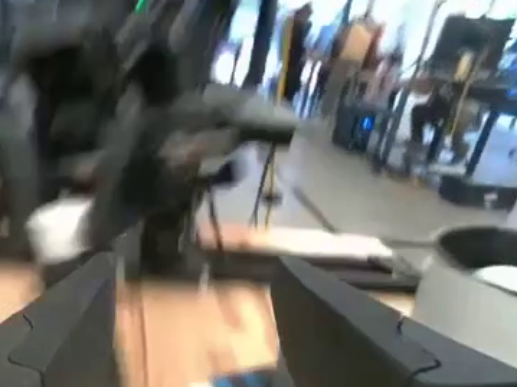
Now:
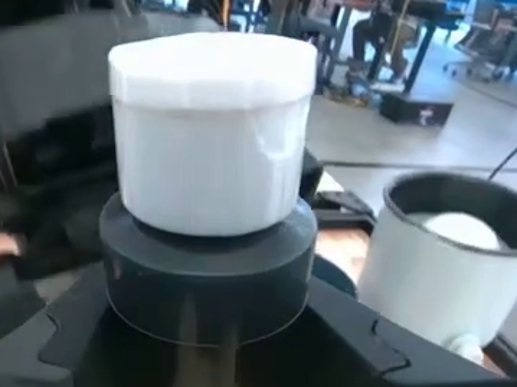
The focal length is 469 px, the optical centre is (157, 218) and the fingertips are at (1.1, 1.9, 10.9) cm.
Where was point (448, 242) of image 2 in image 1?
[496, 288]
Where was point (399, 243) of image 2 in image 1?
[445, 291]
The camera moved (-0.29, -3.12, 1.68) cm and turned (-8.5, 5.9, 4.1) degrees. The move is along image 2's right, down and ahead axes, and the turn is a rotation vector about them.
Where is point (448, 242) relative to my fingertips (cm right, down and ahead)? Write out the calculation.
In image 1: (496, 288)
Lens distortion: small
Corrected for the turn = (496, 288) rotated by (8.5, -5.9, -4.1) degrees = (427, 195)
Parallax in y = 195 - 242 = -47 px
Pixels from centre = 195 - 218 = -23 px
Depth = (focal length * move down - pixels from centre * move ahead) / parallax = (469 * (-3.12) - (-23) * 1.68) / (-47) = (-1463.28 - (-38.64)) / (-47) = -1424.64 / (-47) = 30.3 cm
Right of the camera: about 19.1 cm
Down from the camera: about 1.6 cm
From the fingertips = (right, down, depth) - fingertips = (19.1, 1.6, 30.3) - (1.1, 1.9, 10.9) = (18.0, -0.3, 19.4) cm
Between the fingers? no
